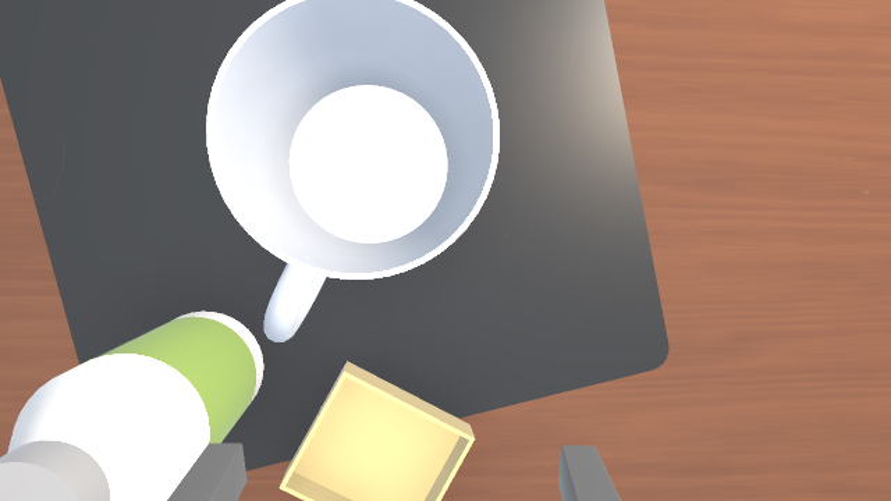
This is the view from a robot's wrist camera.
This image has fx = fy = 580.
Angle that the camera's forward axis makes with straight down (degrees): 7
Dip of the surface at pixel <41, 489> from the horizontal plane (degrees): 0
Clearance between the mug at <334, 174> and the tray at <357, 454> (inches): 1.4
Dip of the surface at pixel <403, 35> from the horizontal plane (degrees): 89
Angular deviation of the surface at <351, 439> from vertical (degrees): 90
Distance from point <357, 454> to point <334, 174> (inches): 5.3
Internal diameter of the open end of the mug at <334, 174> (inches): 3.2
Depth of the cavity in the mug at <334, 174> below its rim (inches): 4.0
